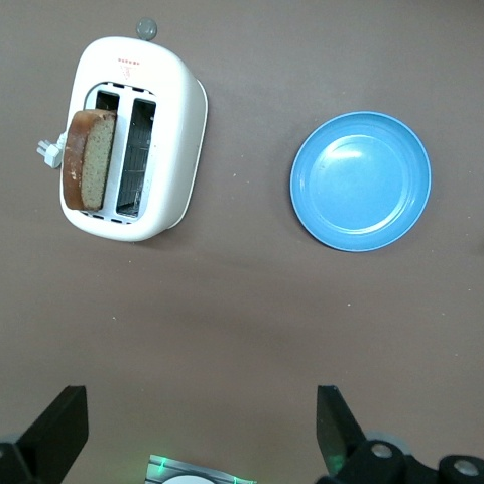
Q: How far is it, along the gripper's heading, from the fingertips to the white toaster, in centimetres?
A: 27.5
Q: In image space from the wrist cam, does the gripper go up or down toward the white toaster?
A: up
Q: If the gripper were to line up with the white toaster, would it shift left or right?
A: left
